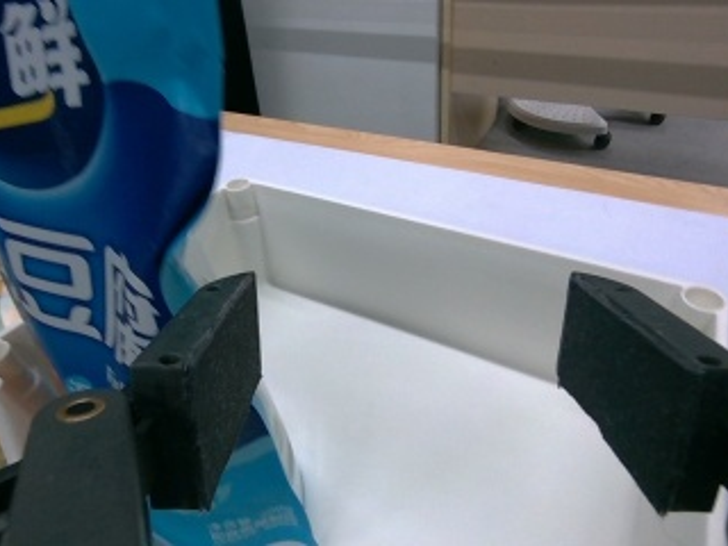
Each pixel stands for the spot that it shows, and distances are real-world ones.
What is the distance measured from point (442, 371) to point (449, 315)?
0.114ft

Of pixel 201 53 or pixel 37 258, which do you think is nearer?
pixel 201 53

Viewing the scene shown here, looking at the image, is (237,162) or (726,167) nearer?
(237,162)

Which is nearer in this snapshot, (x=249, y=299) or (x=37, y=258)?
(x=249, y=299)

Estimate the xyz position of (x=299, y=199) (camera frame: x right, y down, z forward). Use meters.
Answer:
(-0.042, -0.048, 0.322)

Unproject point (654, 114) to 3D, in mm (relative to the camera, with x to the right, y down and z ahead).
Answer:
(1198, -654, 2017)

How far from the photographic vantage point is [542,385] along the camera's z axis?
0.28 m

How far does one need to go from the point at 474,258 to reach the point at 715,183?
1.73m

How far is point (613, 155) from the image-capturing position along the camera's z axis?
1777mm

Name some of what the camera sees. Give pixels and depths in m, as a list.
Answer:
- blue pouch (80, 171): 0.136 m
- bare tray (399, 283): 0.312 m

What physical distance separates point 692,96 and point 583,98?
0.849ft

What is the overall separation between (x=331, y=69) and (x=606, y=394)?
1.71 m

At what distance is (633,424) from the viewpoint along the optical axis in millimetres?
84

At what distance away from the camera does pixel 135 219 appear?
0.447ft

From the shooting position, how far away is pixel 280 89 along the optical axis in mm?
1787

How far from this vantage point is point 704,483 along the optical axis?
74mm

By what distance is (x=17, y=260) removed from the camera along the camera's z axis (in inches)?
6.36

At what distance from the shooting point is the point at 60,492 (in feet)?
0.17
